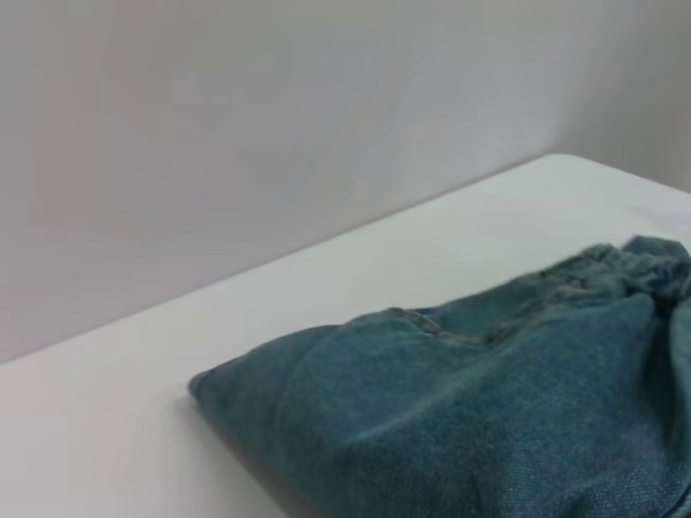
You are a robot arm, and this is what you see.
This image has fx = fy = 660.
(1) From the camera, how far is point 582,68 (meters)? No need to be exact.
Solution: 0.65 m
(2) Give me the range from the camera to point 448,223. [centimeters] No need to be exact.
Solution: 51 cm
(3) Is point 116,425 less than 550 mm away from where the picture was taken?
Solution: yes
